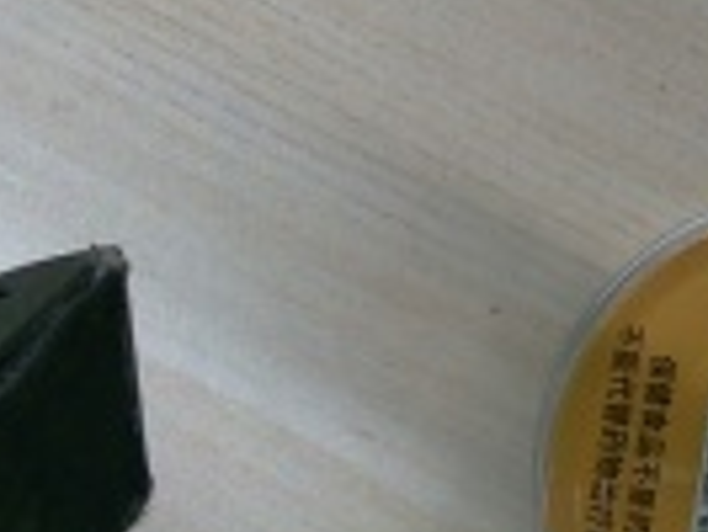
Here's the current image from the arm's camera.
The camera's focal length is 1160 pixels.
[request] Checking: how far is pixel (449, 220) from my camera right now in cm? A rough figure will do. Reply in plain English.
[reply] The depth is 15 centimetres.
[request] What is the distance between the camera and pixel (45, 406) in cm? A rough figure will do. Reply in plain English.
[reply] It's about 8 centimetres away.
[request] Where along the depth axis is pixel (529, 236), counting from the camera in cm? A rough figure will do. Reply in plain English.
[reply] I'd say 15 centimetres.
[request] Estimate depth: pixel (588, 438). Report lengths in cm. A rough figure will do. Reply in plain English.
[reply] About 12 centimetres.
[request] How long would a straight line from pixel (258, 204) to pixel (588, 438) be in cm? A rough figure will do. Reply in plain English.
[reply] Roughly 6 centimetres in a straight line.
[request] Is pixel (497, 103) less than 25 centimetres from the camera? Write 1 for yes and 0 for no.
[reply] 1
